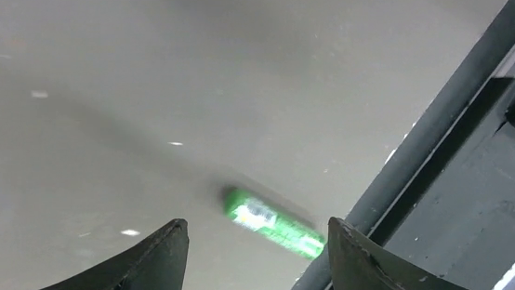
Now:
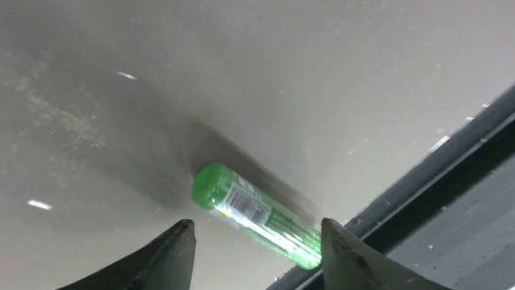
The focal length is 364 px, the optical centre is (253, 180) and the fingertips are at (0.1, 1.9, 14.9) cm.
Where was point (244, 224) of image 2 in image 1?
[258, 227]
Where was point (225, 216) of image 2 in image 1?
[244, 222]
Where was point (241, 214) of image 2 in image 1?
[254, 219]
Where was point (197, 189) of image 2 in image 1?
[226, 208]
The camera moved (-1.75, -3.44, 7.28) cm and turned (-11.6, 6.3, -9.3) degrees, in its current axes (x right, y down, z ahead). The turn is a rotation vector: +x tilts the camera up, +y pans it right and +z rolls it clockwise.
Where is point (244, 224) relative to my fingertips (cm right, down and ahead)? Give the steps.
In image 1: (258, 227)
Lens distortion: small
Corrected for the turn = (258, 227) rotated by (11.6, -6.3, 9.3) degrees = (216, 150)
Shift in y = 150 - 224 = -74 px
Pixels from centre = 150 - 180 = -30 px
Depth = (focal length * move down - pixels from centre * move ahead) / shift = (364 * (-3.44) - (-30) * 7.28) / (-74) = (-1252.16 - (-218.4)) / (-74) = -1033.76 / (-74) = 14.0 cm
Right of the camera = (x - centre x) * depth / focal length = (244 - 253) * 14.0 / 364 = -0.3 cm
Down from the camera = (y - centre y) * depth / focal length = (224 - 180) * 14.0 / 364 = 1.7 cm
From the fingertips = (right, down, depth) - fingertips = (-0.3, 1.7, 14.0) - (0.1, 1.9, 14.9) = (-0.4, -0.2, -0.9) cm
Between the fingers? yes
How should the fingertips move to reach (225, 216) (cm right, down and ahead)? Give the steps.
In image 1: (244, 222)
Lens distortion: small
Corrected for the turn = (244, 222) rotated by (11.6, -6.3, 9.3) degrees = (203, 143)
Shift in y = 143 - 216 = -73 px
Pixels from centre = 143 - 180 = -37 px
Depth = (focal length * move down - pixels from centre * move ahead) / shift = (364 * (-3.44) - (-37) * 7.28) / (-73) = (-1252.16 - (-269.36)) / (-73) = -982.8 / (-73) = 13.5 cm
Right of the camera = (x - centre x) * depth / focal length = (225 - 253) * 13.5 / 364 = -1.0 cm
Down from the camera = (y - centre y) * depth / focal length = (216 - 180) * 13.5 / 364 = 1.3 cm
From the fingertips = (right, down, depth) - fingertips = (-1.0, 1.3, 13.5) - (0.1, 1.9, 14.9) = (-1.1, -0.6, -1.4) cm
Between the fingers? maybe
